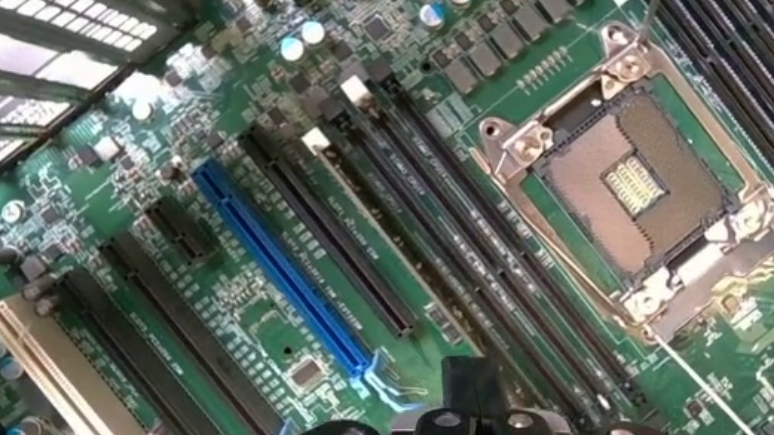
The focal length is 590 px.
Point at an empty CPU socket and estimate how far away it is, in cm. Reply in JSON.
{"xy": [641, 184], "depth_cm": 21.2}
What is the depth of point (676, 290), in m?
0.21
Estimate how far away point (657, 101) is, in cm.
20.9
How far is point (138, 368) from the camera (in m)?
0.20
